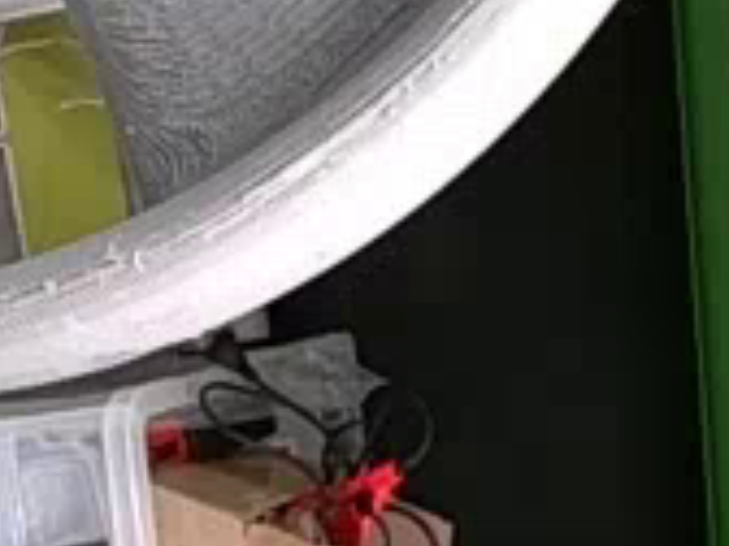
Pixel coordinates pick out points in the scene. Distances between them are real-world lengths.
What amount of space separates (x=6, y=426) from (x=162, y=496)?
13.1 centimetres

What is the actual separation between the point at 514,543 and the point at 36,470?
28.09 inches

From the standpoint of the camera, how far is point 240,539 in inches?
27.18

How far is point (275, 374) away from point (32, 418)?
0.877 ft

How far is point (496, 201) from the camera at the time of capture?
3.998 ft

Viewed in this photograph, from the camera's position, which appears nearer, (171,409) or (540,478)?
(171,409)

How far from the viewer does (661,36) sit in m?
1.17

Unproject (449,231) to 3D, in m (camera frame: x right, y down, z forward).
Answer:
(0.109, -0.052, 1.234)

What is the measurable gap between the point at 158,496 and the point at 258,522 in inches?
3.46

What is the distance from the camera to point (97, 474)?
0.69 metres

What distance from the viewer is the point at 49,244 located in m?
1.03

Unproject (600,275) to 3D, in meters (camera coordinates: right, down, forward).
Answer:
(0.296, 0.004, 1.184)

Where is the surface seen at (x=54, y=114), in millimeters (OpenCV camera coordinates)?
(-347, -175, 1060)

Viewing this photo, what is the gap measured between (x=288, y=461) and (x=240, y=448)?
5.0 cm

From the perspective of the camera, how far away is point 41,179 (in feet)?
3.40

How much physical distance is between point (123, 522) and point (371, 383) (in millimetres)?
574

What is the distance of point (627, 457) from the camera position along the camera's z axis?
1.18 meters

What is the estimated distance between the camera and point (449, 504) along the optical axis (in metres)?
1.24

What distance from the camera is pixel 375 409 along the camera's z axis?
4.096ft
